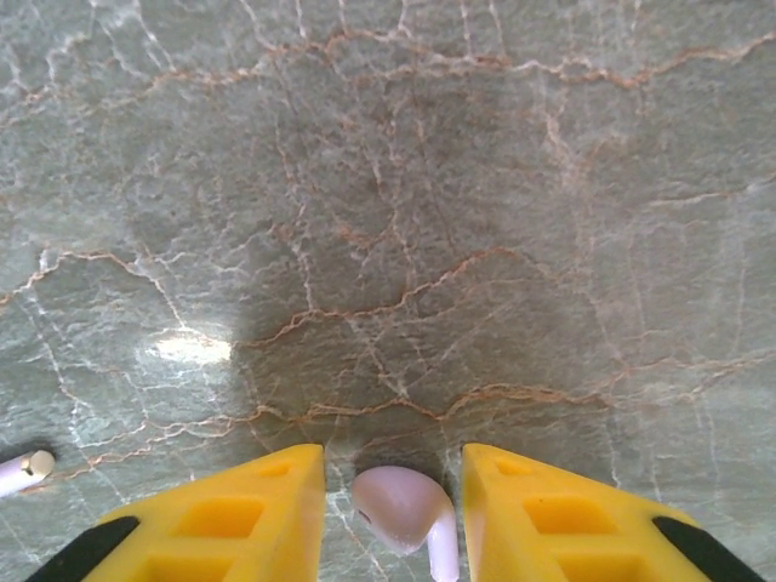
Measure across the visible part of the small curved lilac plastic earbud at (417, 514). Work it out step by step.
True size ≈ 1.4 cm
Edges: (392, 548), (439, 485)
Apparent size = √((439 − 392)² + (548 − 485)²) = 79 px
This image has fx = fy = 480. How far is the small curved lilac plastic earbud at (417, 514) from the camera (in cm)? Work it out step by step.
Distance = focal length × true size ÷ apparent size = 480 × 1.4 ÷ 79 = 8.5 cm
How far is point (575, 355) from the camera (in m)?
0.083
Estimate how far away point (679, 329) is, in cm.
8.1
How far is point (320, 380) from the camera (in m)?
0.086
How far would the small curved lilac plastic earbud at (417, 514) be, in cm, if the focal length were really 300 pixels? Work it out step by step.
Distance = focal length × true size ÷ apparent size = 300 × 1.4 ÷ 79 = 5.3 cm
